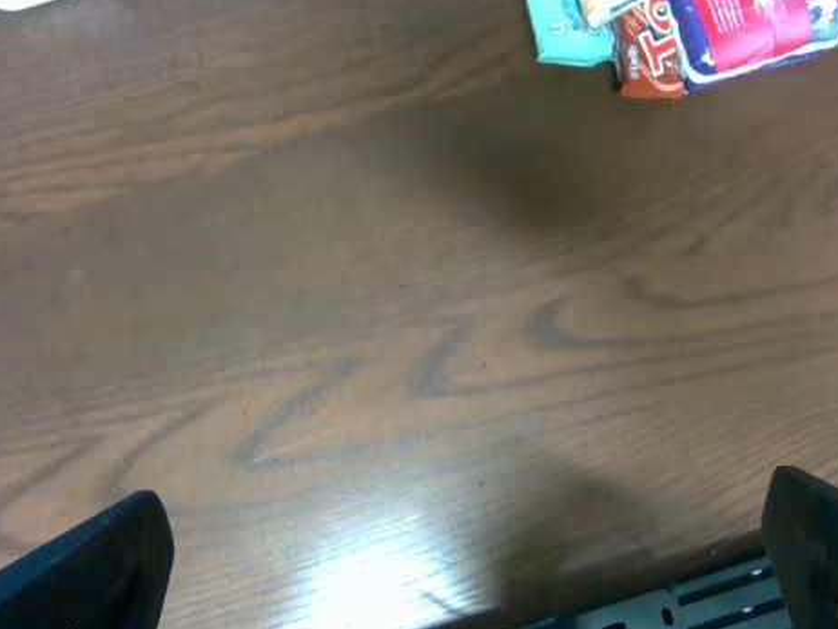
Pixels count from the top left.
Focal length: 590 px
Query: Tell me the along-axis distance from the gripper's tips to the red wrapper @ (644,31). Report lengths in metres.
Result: 0.41 metres
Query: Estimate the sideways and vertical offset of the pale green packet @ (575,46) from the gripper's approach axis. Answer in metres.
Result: right 0.09 metres and up 0.07 metres
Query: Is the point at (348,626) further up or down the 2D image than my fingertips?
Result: down
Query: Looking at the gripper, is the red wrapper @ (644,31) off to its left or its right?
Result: right
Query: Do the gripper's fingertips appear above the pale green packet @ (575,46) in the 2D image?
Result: no
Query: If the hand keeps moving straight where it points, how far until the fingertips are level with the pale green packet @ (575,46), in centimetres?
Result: 42 centimetres
